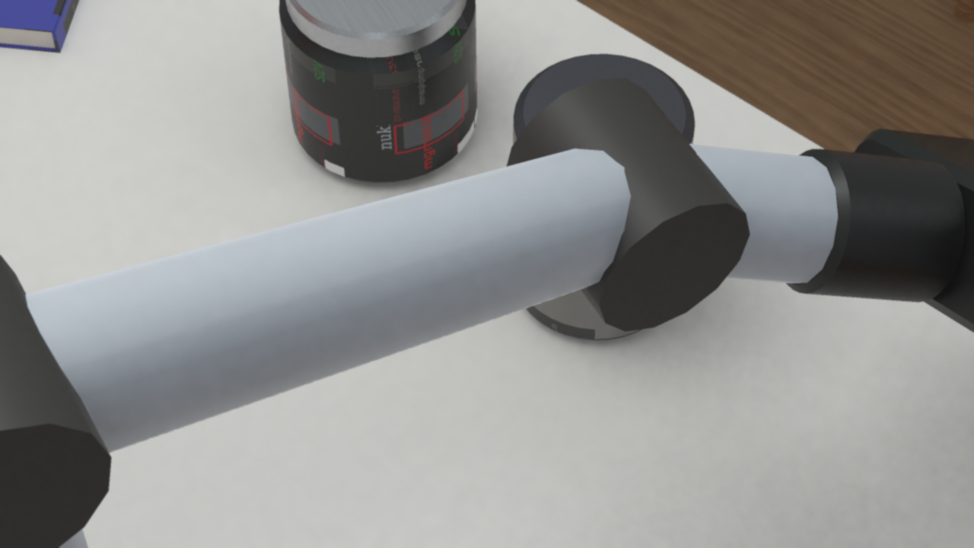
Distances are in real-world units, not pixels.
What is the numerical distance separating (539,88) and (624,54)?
0.565 ft

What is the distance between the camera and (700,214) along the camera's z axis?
0.67 metres

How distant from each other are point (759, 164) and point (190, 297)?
24.4cm

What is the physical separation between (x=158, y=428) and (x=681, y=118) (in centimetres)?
36.2

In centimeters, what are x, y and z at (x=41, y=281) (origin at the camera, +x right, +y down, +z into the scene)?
(-20.0, 0.3, 92.9)

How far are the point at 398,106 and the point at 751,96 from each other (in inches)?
44.27

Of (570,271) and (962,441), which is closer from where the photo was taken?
(570,271)

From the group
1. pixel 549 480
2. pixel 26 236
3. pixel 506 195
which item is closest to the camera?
pixel 506 195

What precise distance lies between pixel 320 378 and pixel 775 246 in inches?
7.57

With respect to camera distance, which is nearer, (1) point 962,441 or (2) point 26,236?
(1) point 962,441

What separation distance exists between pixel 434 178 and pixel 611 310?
0.964 feet

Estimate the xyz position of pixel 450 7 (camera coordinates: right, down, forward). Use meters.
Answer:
(-0.016, -0.115, 0.897)

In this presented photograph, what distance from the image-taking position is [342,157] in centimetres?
94.7

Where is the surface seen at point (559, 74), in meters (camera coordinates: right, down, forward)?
(0.030, -0.082, 0.854)

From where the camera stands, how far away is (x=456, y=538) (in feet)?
2.77

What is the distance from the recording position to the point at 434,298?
59.9 centimetres

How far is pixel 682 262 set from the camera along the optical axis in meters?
0.68

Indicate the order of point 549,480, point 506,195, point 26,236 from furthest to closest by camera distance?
1. point 26,236
2. point 549,480
3. point 506,195

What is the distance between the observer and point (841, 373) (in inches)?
35.24

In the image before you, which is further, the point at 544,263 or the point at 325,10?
the point at 325,10

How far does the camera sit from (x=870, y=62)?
2024 millimetres

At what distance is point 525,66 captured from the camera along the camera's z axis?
1.01 metres

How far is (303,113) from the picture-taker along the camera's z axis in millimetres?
943
